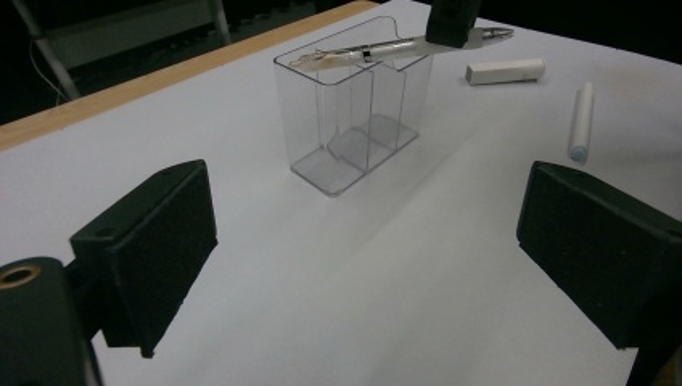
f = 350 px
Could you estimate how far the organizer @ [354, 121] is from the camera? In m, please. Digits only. 0.258
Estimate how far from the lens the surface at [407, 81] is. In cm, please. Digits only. 28.3
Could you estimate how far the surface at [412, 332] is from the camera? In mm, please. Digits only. 211
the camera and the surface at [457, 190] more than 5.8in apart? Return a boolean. true
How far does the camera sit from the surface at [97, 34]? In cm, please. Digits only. 144.6
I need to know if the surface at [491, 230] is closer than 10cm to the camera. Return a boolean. false
